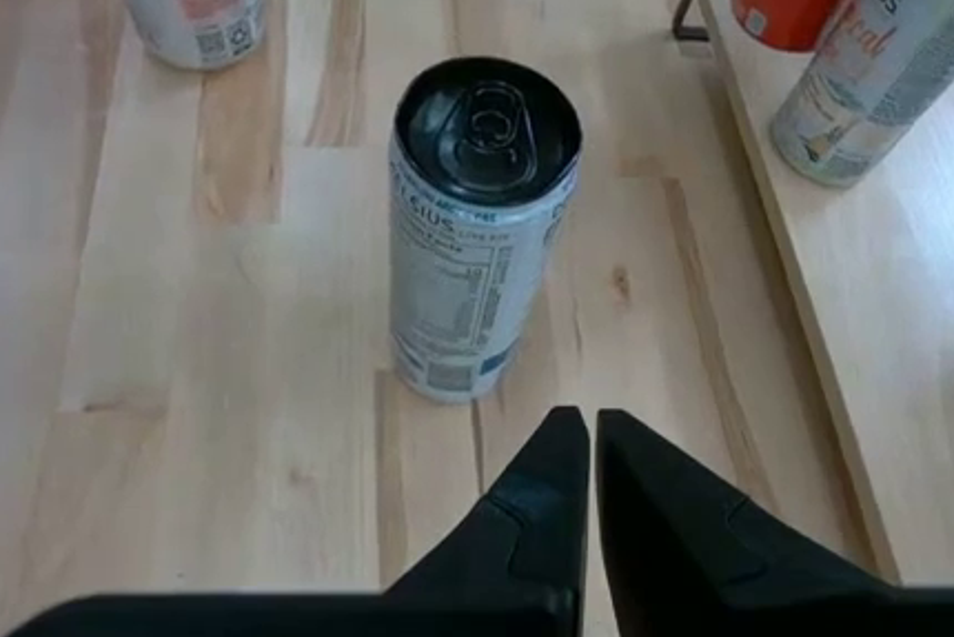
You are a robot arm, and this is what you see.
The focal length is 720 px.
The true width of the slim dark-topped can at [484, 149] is 52 millimetres.
